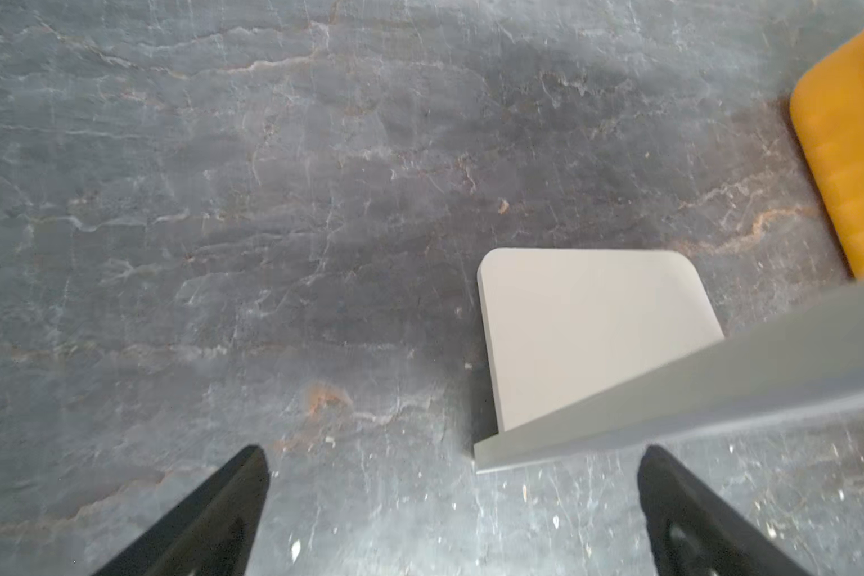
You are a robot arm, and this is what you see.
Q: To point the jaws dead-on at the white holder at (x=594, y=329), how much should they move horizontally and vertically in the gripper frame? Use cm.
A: 8.6 centimetres right and 4.8 centimetres down.
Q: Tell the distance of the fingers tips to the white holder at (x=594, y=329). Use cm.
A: 15.2 centimetres.
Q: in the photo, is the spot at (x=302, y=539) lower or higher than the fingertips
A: Lower.
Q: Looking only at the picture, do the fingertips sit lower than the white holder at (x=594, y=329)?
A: Yes.
